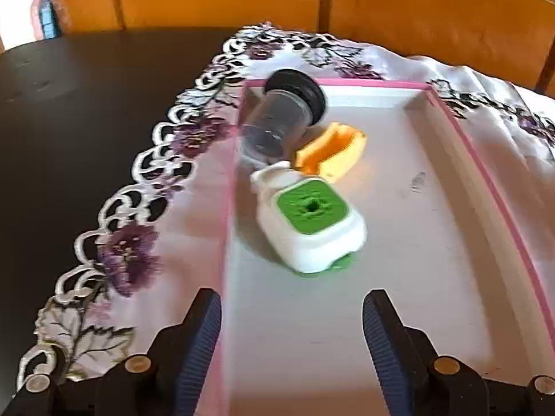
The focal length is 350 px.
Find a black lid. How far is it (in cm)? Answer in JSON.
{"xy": [288, 80], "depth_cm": 27.0}
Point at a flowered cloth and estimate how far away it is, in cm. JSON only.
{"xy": [126, 304], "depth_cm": 19.7}
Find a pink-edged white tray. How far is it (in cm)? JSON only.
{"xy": [297, 384], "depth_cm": 16.9}
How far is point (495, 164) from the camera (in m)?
0.30
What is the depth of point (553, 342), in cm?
15.0
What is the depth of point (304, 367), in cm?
17.5
